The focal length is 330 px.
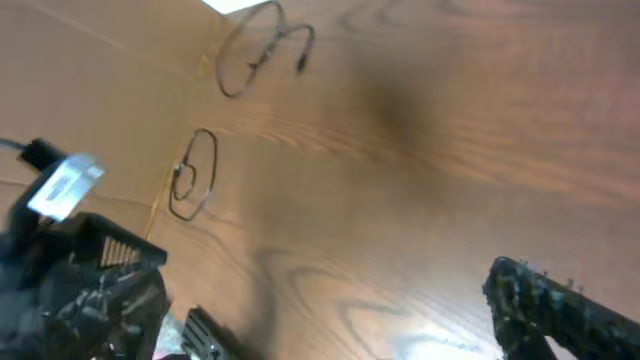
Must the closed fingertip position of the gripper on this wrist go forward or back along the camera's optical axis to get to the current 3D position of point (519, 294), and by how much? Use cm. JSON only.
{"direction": "back", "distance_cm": 1.9}

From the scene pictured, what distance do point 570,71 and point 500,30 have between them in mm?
101

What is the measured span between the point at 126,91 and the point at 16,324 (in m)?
0.78

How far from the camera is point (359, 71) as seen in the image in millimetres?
545

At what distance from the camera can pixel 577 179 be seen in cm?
32.0

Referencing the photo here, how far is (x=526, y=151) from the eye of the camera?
35.5 cm

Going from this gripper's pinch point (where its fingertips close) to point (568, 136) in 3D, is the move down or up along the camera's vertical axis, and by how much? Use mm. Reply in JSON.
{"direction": "up", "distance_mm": 78}

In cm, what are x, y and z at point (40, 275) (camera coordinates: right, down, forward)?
(-19.4, 6.8, 22.5)

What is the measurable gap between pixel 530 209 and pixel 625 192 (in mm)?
76

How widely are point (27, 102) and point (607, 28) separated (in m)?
1.01

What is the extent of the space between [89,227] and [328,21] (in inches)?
21.13

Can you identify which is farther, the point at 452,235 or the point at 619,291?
the point at 452,235

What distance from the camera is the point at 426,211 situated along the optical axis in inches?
16.32

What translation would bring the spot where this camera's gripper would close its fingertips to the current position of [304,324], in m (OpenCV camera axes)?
(-0.019, 0.191, 0.405)

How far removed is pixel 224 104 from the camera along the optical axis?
2.699 feet

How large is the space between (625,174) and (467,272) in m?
0.17

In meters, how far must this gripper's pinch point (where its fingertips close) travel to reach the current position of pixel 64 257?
0.25

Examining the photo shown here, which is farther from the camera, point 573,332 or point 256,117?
point 256,117

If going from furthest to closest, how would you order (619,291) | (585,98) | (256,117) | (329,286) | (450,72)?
(256,117), (329,286), (450,72), (585,98), (619,291)

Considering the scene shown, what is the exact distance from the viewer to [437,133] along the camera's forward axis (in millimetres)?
429

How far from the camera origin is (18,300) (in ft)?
0.68

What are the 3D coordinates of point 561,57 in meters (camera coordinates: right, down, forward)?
(0.269, -0.133, 0.353)

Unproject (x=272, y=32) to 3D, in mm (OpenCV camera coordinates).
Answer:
(-104, -340, 754)

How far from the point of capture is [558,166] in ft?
1.09

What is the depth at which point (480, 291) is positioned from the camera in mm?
354

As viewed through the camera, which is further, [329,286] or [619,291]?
[329,286]

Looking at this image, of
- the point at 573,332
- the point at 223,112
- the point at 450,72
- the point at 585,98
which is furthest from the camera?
the point at 223,112
